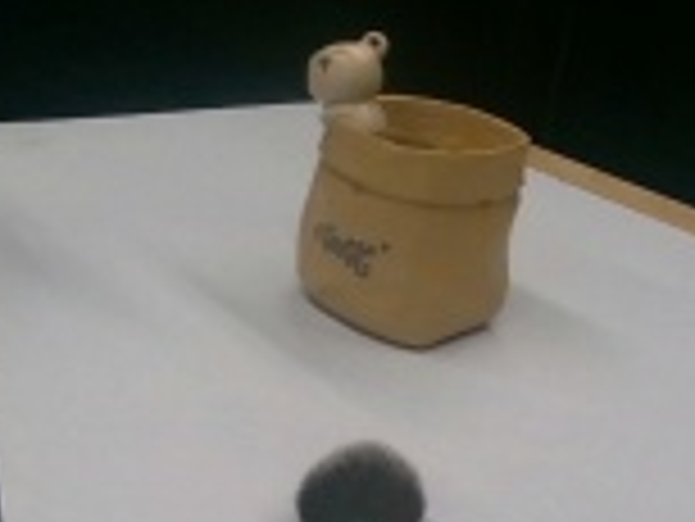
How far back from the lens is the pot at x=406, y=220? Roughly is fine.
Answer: ~14 inches
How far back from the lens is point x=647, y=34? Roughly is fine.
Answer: ~60 inches
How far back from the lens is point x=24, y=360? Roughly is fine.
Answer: ~13 inches
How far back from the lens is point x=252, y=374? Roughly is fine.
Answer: ~13 inches
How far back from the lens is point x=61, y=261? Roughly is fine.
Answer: ~16 inches
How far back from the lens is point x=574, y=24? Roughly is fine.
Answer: ~62 inches
